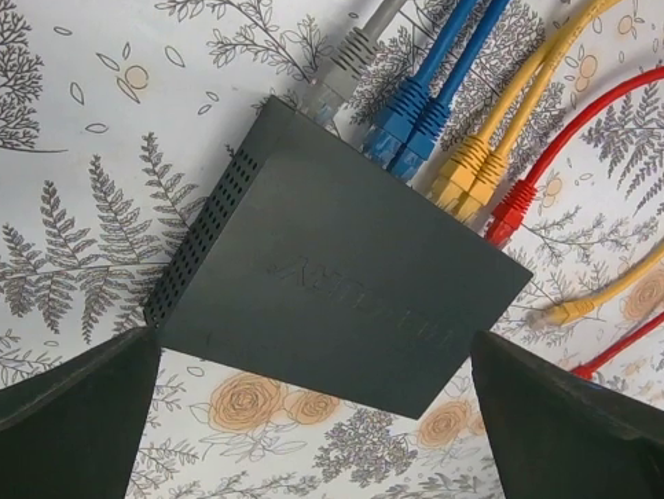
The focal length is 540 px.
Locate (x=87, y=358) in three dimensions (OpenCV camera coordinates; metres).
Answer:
(-0.054, 0.024, 0.115)

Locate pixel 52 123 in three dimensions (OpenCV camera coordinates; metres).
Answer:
(-0.090, -0.041, 0.172)

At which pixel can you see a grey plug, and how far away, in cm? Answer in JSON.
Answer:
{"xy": [338, 70], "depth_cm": 18.8}

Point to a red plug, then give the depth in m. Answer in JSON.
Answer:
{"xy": [510, 205], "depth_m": 0.259}

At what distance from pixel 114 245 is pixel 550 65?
0.19 metres

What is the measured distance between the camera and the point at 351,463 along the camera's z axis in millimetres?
324

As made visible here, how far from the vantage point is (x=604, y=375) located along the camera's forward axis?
1.336ft

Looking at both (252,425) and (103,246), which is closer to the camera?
(103,246)

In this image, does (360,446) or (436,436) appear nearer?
(360,446)

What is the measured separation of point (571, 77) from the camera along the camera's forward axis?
0.840ft

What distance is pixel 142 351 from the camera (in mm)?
137

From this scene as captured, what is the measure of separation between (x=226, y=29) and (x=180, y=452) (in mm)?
195

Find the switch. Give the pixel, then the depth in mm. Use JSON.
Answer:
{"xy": [329, 274], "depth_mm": 216}

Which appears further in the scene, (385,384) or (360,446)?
(360,446)

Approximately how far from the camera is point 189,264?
0.642ft

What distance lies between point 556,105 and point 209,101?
165 mm

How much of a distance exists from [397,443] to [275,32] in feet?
0.83

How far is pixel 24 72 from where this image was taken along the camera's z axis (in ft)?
0.53

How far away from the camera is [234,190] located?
19.2 centimetres

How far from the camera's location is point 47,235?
0.19m
